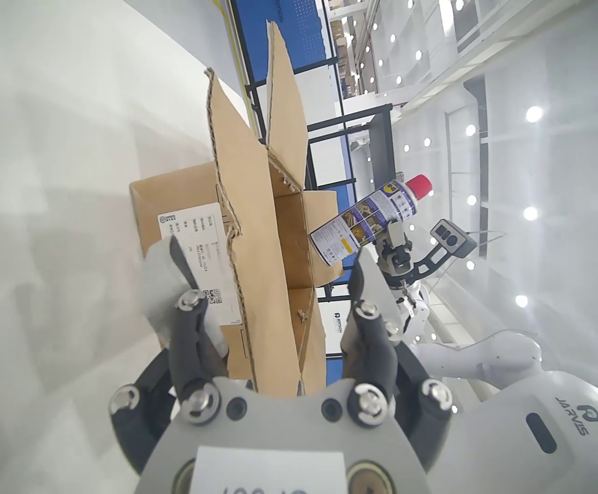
Operator: Looking at this photo, what's the depth of the spray can @ (370, 219)? Use a full sentence.
Robot: The photo places the spray can @ (370, 219) at a depth of 330 mm.
Operator: Can you tell how far point (168, 307) is from the camera? Tell me briefly.
Robot: Point (168, 307) is at a depth of 89 mm.
Operator: For this image, is the camera closer to point (332, 335) or not, when compared with point (158, 308)? Return a boolean.
Robot: False
Operator: What's the camera depth reading for point (189, 350)? Tell me briefly.
Robot: Along the camera's viewing axis, point (189, 350) is 74 mm out.
